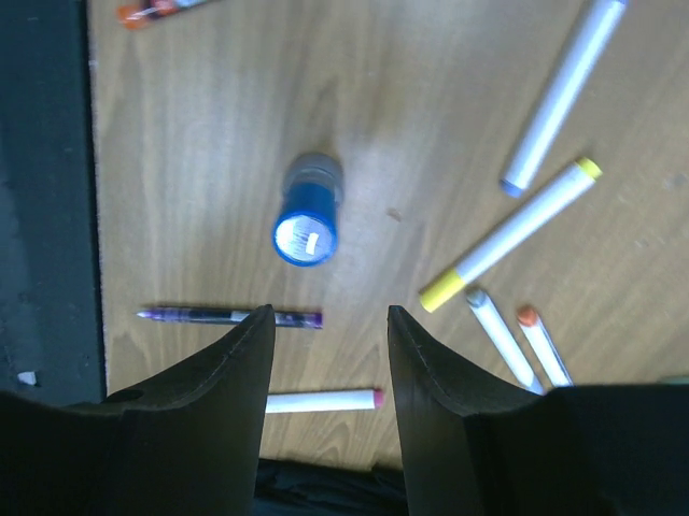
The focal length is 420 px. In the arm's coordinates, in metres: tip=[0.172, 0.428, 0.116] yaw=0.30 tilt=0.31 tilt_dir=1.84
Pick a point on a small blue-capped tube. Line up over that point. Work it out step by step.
Small blue-capped tube: pixel (307, 215)
Where the gripper would land: (331, 262)
Offset right in the image ~ -0.009 m
Offset up in the image ~ 0.022 m
Image right, in the arm's axes = (cos(yaw), sin(yaw)) = (cos(0.30), sin(0.30)) = (0.955, 0.296)
Image up, in the arm's axes = (-sin(yaw), cos(yaw)) = (-0.296, 0.955)
Move = offset right * image right + offset up * image up = -0.009 * (0.955, 0.296) + 0.022 * (-0.296, 0.955) = (-0.015, 0.018) m
Goal = tip + move = (0.172, 0.428) + (-0.015, 0.018) = (0.157, 0.446) m
Distance to move = sqrt((-0.015)**2 + 0.018**2) = 0.023 m
Lined up before the move (within 0.02 m)? 0.023 >= 0.02, so no
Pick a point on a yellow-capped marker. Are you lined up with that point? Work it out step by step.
Yellow-capped marker: pixel (511, 231)
Where the gripper would land: (331, 262)
Offset right in the image ~ 0.099 m
Offset up in the image ~ -0.017 m (measured in the arm's xy plane; from this camera angle, the point appears above the landing spot)
Image right, in the arm's axes = (cos(yaw), sin(yaw)) = (cos(0.30), sin(0.30)) = (0.955, 0.296)
Image up, in the arm's axes = (-sin(yaw), cos(yaw)) = (-0.296, 0.955)
Move = offset right * image right + offset up * image up = 0.099 * (0.955, 0.296) + (-0.017) * (-0.296, 0.955) = (0.100, 0.013) m
Goal = tip + move = (0.172, 0.428) + (0.100, 0.013) = (0.272, 0.441) m
Distance to move = sqrt(0.100**2 + 0.013**2) = 0.101 m
Lined up (within 0.02 m)? 0.101 >= 0.02, so no
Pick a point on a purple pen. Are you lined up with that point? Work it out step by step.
Purple pen: pixel (231, 316)
Where the gripper would land: (331, 262)
Offset right in the image ~ -0.068 m
Offset up in the image ~ -0.078 m
Image right, in the arm's axes = (cos(yaw), sin(yaw)) = (cos(0.30), sin(0.30)) = (0.955, 0.296)
Image up, in the arm's axes = (-sin(yaw), cos(yaw)) = (-0.296, 0.955)
Move = offset right * image right + offset up * image up = -0.068 * (0.955, 0.296) + (-0.078) * (-0.296, 0.955) = (-0.042, -0.095) m
Goal = tip + move = (0.172, 0.428) + (-0.042, -0.095) = (0.130, 0.333) m
Distance to move = sqrt((-0.042)**2 + (-0.095)**2) = 0.104 m
Lined up (within 0.02 m)? 0.104 >= 0.02, so no
